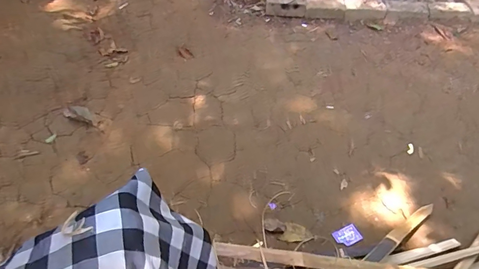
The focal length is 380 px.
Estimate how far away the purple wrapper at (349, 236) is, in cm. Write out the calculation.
Opposite edges: (336, 242), (359, 230)
Real size ≈ 8.1 cm
Apparent size = √((359 − 336)² + (242 − 230)²) = 26 px
Depth = focal length × real size / apparent size = 380 × 8.1 / 26 = 118.4 cm
